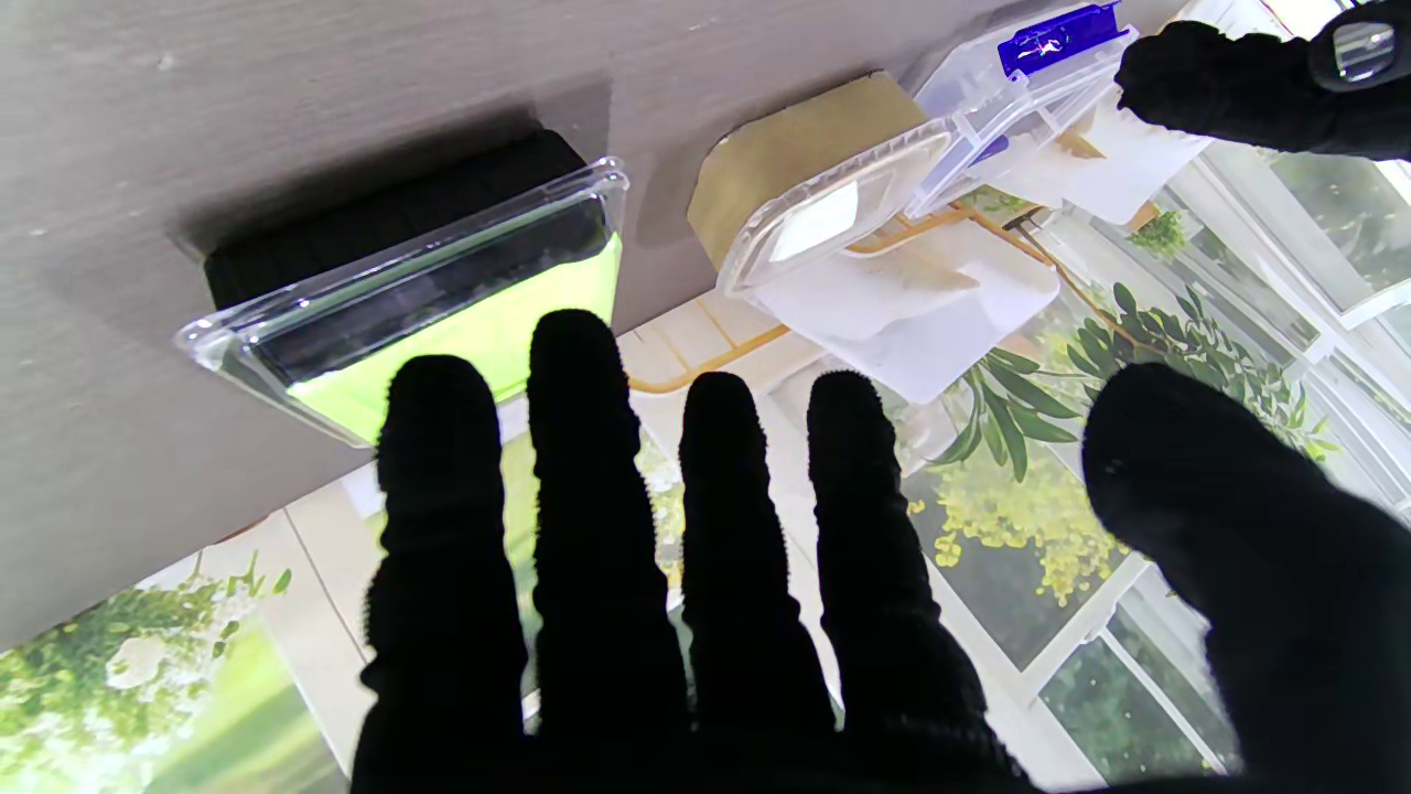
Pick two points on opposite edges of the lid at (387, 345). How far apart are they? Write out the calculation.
True size: about 13.3 cm
Edges: (262, 395), (619, 254)
Size in the image = sqrt((619 - 262)^2 + (395 - 254)^2) = 384 px
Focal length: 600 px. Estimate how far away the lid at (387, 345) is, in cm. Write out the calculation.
Distance from the camera = focal length * true size / size in the image = 600 * 13.3 / 384 = 20.8 cm
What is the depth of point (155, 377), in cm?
23.1
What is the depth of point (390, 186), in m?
0.22
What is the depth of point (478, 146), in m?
0.23
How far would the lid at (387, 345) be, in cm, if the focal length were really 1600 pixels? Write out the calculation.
Distance from the camera = focal length * true size / size in the image = 1600 * 13.3 / 384 = 55.4 cm
